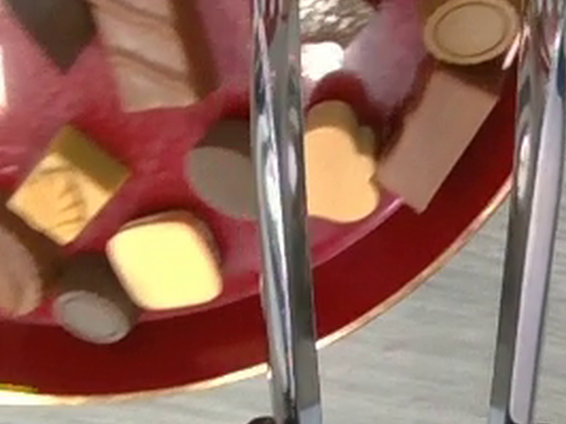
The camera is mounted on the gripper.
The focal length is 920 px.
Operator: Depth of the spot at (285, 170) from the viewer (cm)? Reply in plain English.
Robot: The spot at (285, 170) sits 13.7 centimeters from the camera.
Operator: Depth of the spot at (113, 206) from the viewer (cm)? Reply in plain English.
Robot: The spot at (113, 206) sits 26.3 centimeters from the camera.
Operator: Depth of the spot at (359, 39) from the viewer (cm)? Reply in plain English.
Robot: The spot at (359, 39) sits 22.6 centimeters from the camera.
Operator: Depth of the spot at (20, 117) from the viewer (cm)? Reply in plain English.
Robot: The spot at (20, 117) sits 25.4 centimeters from the camera.
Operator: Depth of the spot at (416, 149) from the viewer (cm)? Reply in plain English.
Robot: The spot at (416, 149) sits 21.7 centimeters from the camera.
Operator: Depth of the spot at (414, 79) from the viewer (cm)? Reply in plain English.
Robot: The spot at (414, 79) sits 22.6 centimeters from the camera.
